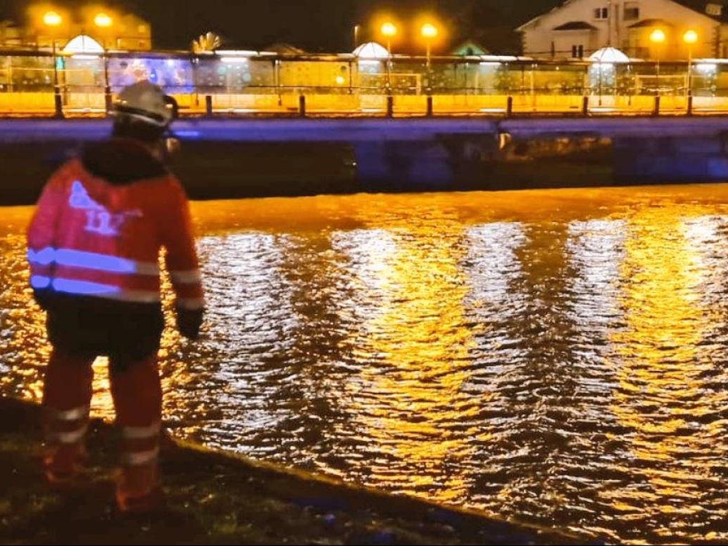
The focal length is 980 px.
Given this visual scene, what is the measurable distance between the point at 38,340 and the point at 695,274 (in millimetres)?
11389

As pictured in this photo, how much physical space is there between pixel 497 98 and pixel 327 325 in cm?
2568

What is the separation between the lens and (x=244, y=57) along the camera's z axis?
3459 centimetres

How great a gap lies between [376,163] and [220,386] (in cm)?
2531

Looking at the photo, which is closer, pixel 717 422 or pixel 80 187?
pixel 80 187

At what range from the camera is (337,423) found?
9596 mm

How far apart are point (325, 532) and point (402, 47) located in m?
67.0

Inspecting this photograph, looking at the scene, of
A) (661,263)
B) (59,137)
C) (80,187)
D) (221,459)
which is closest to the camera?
(80,187)

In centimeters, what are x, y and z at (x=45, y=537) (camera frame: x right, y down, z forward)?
(-149, 124, 465)

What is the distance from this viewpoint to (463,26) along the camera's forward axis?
6978cm

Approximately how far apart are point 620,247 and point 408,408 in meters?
12.3

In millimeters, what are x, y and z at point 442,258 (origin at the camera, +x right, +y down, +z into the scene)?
(1598, -295, 19950)

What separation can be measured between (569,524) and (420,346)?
5502 mm

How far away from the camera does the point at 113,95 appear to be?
101 feet

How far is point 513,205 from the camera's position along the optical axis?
3000 centimetres

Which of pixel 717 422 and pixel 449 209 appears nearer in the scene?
pixel 717 422

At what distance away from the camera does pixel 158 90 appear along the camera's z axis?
474cm

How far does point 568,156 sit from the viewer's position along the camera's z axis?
48.7 m

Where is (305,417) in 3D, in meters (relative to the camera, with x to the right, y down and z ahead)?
(-0.58, 1.43, 9.78)

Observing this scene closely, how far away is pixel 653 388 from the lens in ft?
35.1

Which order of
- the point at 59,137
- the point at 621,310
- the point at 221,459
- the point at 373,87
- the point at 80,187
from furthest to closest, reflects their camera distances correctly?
1. the point at 373,87
2. the point at 59,137
3. the point at 621,310
4. the point at 221,459
5. the point at 80,187

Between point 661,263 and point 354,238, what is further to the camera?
point 354,238

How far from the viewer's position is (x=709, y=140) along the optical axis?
37.2 m
